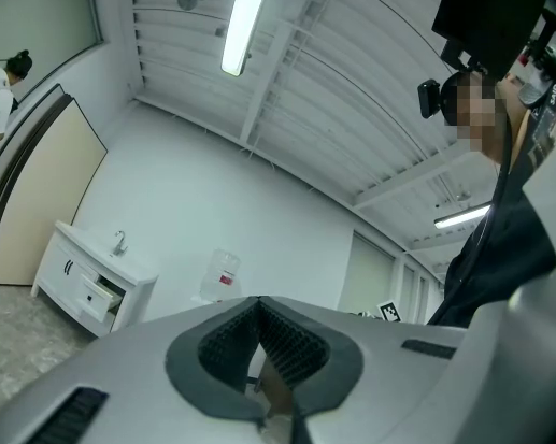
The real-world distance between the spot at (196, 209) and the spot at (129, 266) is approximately 0.91 m.
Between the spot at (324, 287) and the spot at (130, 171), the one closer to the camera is the spot at (130, 171).
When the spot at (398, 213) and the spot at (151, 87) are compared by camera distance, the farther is the spot at (398, 213).
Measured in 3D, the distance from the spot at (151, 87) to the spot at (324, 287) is 3.79 m.
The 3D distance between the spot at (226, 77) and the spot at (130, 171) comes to 1.55 m.
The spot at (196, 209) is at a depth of 1.67 m.
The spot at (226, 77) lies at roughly 1.36 m from the camera.
